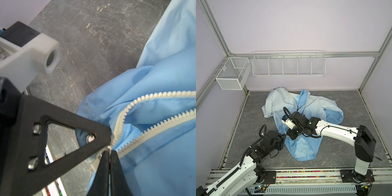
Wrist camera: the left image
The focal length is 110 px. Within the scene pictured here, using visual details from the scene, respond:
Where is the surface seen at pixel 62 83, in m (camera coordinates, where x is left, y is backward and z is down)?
(0.086, -0.285, -0.034)

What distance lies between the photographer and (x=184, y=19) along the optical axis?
171 mm

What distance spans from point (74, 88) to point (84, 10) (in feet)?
0.641

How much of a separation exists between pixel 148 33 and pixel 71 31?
0.197 meters

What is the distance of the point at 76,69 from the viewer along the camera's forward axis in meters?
0.275

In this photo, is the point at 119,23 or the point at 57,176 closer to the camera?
the point at 57,176

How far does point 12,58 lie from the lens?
101mm

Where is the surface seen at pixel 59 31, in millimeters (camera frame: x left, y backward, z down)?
(104, -311, -171)

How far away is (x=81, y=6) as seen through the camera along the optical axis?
293 millimetres

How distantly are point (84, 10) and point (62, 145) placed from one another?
323 mm

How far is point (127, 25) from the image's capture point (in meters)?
0.236

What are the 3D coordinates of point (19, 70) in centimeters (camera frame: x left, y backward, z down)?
(7.2, -11.0, -2.4)

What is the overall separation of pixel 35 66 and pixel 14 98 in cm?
5.6

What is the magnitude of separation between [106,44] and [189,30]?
159mm

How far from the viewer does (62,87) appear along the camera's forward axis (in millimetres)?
284

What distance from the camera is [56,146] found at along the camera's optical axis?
0.270 m

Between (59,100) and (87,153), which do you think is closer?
(87,153)

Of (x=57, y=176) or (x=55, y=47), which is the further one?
(x=55, y=47)

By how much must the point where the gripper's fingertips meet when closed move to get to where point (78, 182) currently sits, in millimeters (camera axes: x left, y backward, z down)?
(49, -143, 116)

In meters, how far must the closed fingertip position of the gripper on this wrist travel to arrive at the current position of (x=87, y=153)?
0.017

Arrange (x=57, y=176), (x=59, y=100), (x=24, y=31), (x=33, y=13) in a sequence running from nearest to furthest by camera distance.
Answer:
(x=57, y=176), (x=24, y=31), (x=59, y=100), (x=33, y=13)

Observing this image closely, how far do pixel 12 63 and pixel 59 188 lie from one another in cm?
26.2

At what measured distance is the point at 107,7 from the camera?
26.2 cm

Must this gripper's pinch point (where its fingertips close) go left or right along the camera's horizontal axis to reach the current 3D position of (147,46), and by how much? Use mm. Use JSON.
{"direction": "right", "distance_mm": 83}

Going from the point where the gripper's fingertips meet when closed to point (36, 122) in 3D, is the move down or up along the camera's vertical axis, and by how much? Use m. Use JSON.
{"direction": "up", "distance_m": 0.031}

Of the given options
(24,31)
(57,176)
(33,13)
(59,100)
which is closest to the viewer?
(57,176)

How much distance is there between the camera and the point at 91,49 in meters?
0.265
